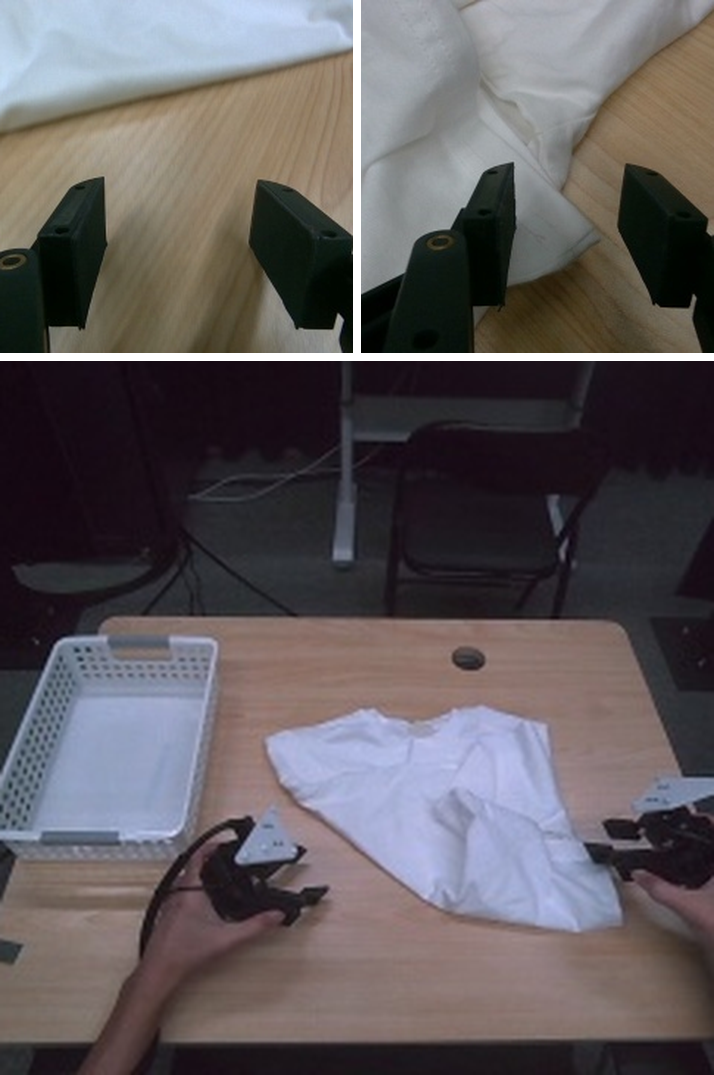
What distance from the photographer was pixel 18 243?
0.109m

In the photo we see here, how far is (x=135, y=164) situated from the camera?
0.127m

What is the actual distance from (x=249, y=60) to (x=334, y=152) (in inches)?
2.21

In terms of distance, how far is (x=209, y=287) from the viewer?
105 mm

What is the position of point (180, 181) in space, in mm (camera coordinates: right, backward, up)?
(1, -124, -2)

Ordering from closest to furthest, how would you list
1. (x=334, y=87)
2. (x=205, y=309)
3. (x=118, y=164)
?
1. (x=205, y=309)
2. (x=118, y=164)
3. (x=334, y=87)

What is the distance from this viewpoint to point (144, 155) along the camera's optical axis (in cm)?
13.0

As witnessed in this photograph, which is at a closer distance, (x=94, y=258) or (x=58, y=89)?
(x=94, y=258)

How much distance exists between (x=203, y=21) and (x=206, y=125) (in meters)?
0.068

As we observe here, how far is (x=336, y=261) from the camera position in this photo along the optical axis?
0.226 ft

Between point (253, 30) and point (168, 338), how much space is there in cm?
14.9

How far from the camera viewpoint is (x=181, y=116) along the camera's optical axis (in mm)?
140

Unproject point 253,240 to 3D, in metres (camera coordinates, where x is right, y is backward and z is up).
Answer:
(0.026, -0.111, -0.022)

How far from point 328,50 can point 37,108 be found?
0.455 ft

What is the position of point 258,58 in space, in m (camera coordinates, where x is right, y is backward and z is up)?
(0.038, -0.154, 0.056)

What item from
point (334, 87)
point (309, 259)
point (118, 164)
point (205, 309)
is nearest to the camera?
point (309, 259)

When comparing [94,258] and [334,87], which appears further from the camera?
[334,87]

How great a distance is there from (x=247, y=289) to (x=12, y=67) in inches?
5.21

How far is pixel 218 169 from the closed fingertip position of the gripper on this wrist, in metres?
0.024

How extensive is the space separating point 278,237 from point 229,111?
0.075 meters

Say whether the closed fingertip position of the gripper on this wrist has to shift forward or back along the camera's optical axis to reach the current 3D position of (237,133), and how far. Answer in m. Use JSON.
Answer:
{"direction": "forward", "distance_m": 0.023}

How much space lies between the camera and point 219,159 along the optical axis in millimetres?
130

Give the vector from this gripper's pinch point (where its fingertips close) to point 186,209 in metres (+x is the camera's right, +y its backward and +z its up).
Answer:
(0.004, -0.004, -0.005)

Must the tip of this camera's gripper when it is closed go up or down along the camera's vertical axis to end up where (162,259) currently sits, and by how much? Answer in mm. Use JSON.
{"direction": "down", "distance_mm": 21}

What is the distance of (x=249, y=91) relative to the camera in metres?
0.149

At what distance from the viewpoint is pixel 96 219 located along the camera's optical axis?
83mm

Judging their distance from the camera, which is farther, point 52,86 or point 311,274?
point 52,86
